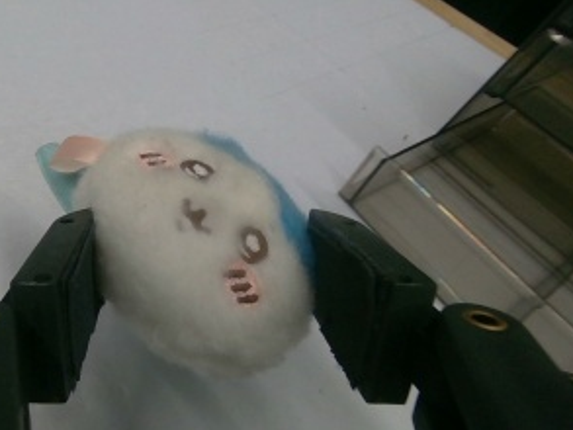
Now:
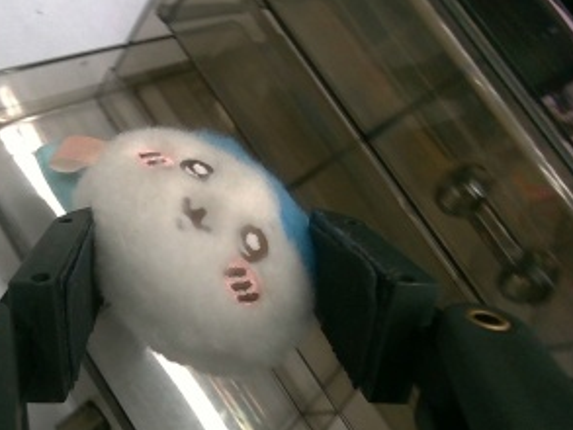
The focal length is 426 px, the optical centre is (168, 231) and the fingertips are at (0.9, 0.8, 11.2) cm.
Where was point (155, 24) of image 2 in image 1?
[484, 99]
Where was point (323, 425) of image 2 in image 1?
out of view
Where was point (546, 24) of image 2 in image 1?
out of view
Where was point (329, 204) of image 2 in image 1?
out of view
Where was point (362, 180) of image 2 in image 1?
out of view
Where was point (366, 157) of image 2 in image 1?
out of view
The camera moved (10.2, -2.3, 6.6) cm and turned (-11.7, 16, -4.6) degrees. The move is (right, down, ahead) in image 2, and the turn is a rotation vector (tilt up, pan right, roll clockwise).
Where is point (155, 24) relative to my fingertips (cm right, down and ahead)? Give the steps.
In image 1: (484, 99)
Lens distortion: small
Corrected for the turn = (484, 99) rotated by (11.7, -16, 4.6) degrees = (355, 45)
Disparity in x = 355 - 155 = 200 px
Pixels from centre = 355 - 168 = 187 px
Depth = (focal length · move right - pixels from centre · move ahead) / disparity = (426 · 10.2 - 187 · 6.6) / 200 = (4345.2 - 1234.2) / 200 = 3111 / 200 = 15.6 cm
Right of the camera = (x - centre x) · depth / focal length = (155 - 168) · 15.6 / 426 = -0.5 cm
Down from the camera = (y - centre y) · depth / focal length = (24 - 231) · 15.6 / 426 = -7.6 cm
From the fingertips = (right, down, depth) - fingertips = (-0.5, -7.6, 15.6) - (0.9, 0.8, 11.2) = (-1.4, -8.4, 4.4) cm
Would the fingertips close on that exact spot? no
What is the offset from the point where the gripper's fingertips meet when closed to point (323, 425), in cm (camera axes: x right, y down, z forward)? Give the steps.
In image 1: out of view, so can't triangulate
Depth ≈ 16.3 cm
Right of the camera = (x - centre x) · depth / focal length = (323 - 168) · 16.3 / 426 = 5.9 cm
Down from the camera = (y - centre y) · depth / focal length = (425 - 231) · 16.3 / 426 = 7.4 cm
From the fingertips = (right, down, depth) - fingertips = (5.9, 7.4, 16.3) - (0.9, 0.8, 11.2) = (5.0, 6.6, 5.1) cm
Would the fingertips close on that exact spot? no
